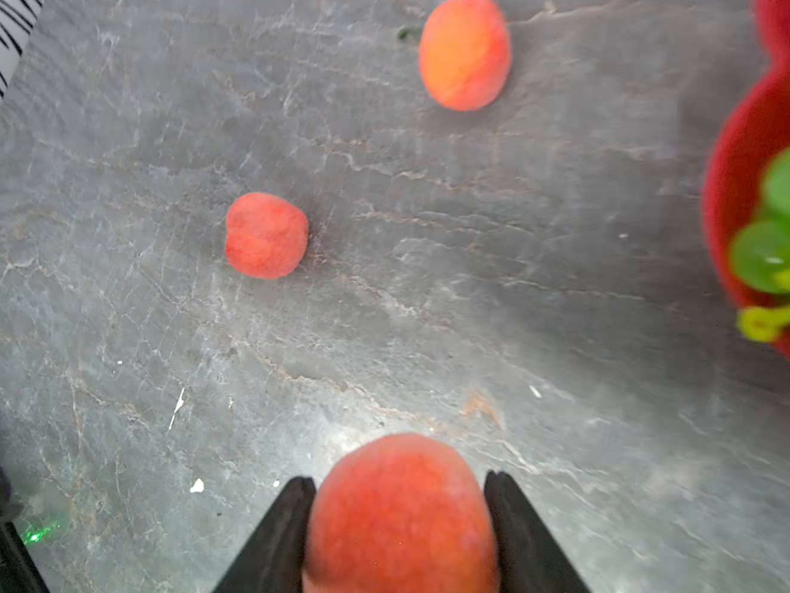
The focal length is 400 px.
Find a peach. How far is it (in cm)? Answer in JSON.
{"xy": [400, 565], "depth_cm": 6.9}
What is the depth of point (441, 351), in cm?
19.2
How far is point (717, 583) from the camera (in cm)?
14.5
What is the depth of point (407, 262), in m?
0.20
